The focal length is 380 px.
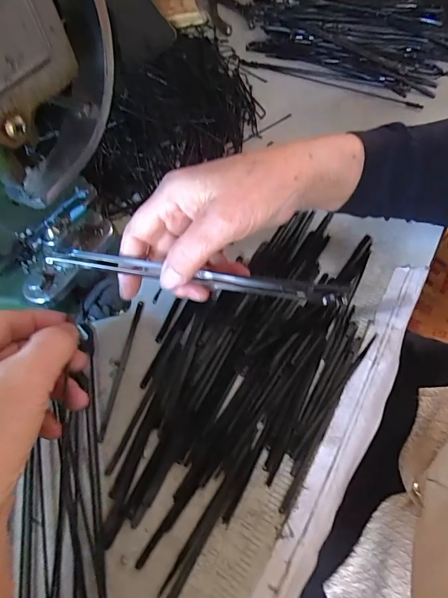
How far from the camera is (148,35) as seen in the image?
42.1 cm

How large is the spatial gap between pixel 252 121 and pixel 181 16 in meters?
0.217

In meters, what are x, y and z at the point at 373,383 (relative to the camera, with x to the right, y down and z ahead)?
(0.095, 0.054, 0.244)

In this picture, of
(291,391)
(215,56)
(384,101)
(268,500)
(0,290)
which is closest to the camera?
(268,500)

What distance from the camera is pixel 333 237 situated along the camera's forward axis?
0.308 meters

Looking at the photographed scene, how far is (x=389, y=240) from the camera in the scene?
0.989ft

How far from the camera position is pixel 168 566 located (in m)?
0.203

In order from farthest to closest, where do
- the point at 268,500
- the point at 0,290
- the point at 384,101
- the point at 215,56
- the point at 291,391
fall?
the point at 215,56
the point at 384,101
the point at 0,290
the point at 291,391
the point at 268,500

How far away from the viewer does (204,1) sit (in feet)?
1.666

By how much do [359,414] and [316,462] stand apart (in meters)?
0.039

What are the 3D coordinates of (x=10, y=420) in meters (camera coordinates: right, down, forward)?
(-0.087, 0.050, 0.157)

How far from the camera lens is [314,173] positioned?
22.7 centimetres

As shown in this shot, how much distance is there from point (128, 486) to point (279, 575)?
0.307 feet

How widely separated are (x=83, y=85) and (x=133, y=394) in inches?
7.54

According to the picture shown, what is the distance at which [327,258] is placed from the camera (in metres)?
0.298

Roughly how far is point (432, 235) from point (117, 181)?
0.270 meters

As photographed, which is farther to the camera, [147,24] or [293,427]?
[147,24]

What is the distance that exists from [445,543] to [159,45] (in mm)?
501

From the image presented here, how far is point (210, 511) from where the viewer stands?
0.214 meters

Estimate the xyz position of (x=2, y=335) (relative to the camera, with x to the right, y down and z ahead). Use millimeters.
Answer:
(-116, 19, 201)

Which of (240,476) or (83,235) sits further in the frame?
(83,235)

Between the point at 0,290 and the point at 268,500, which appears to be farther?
the point at 0,290

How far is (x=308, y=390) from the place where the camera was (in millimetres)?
245
